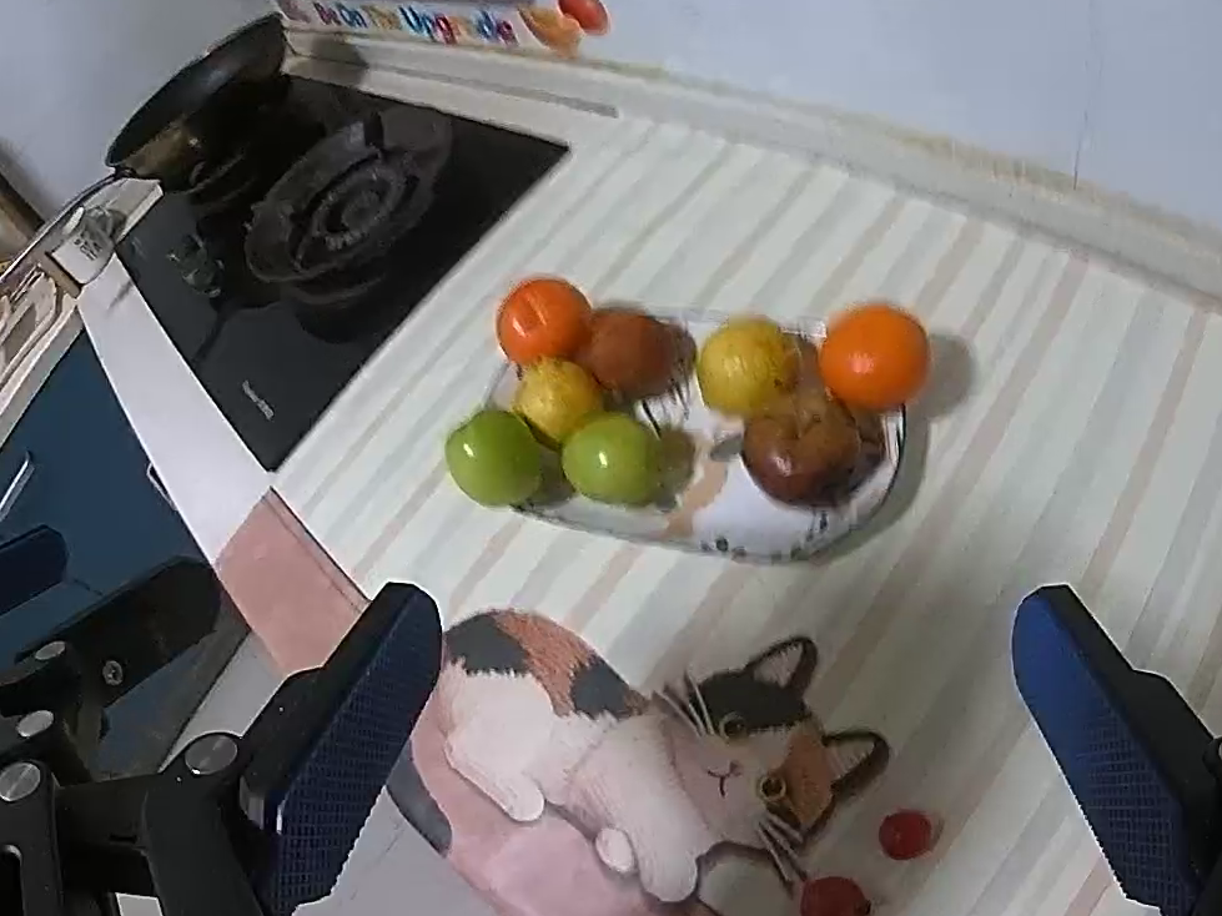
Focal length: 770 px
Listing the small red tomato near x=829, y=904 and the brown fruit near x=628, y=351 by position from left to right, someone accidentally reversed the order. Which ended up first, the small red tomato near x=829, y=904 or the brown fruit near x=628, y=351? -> the small red tomato
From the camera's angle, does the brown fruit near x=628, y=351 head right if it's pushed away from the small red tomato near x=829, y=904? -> no
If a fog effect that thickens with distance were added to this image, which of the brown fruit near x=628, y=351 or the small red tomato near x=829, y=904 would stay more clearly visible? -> the small red tomato
